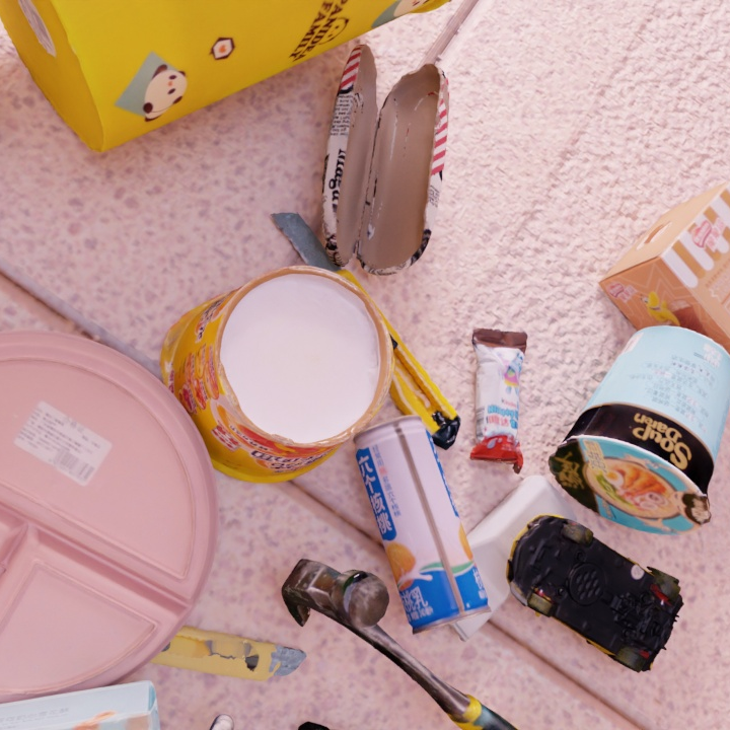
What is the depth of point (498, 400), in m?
0.66
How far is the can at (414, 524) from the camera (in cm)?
61.0
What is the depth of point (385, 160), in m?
0.61
